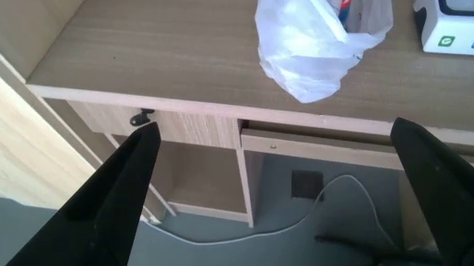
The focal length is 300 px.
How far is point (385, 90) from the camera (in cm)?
41.2
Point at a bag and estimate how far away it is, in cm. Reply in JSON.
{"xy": [311, 52], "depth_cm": 33.1}
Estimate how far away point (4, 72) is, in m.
0.42
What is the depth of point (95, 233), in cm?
7.8
